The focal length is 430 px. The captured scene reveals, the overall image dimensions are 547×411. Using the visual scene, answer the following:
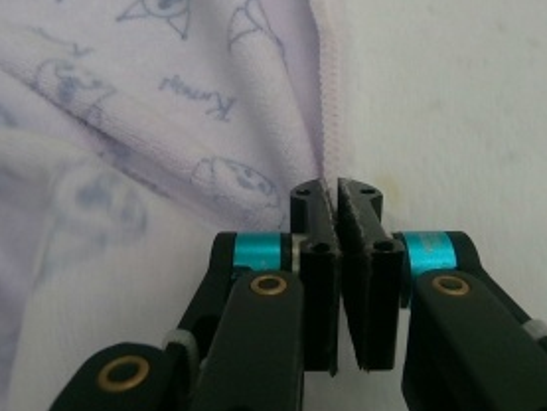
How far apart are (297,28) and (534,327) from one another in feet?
0.37

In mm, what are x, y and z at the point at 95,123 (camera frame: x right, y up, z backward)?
(-51, 24, -125)

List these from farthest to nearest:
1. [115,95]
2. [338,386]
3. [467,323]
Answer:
[115,95] → [338,386] → [467,323]

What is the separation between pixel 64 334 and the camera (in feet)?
0.30

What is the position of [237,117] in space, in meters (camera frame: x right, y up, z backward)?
(-0.010, 0.025, -0.123)

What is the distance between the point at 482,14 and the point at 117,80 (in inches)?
4.97

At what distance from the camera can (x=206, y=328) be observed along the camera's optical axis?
2.82 inches

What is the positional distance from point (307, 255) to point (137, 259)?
43 mm

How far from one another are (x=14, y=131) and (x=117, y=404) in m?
0.10

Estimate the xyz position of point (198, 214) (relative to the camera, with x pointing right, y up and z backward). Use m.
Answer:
(-0.019, -0.002, -0.110)

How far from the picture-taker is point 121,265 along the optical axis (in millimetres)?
99

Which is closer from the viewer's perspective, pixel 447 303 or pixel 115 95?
pixel 447 303

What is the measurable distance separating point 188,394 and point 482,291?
1.87 inches

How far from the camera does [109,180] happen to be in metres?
0.11

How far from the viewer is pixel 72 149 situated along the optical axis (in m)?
0.12

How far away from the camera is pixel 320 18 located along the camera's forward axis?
136 mm

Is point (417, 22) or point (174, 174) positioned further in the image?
point (417, 22)

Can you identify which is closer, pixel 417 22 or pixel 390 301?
pixel 390 301

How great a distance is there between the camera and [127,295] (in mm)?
96

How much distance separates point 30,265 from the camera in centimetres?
10.2

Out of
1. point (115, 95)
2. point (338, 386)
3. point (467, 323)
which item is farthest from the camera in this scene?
point (115, 95)

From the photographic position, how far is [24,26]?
0.519ft

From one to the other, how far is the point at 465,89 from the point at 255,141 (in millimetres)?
71
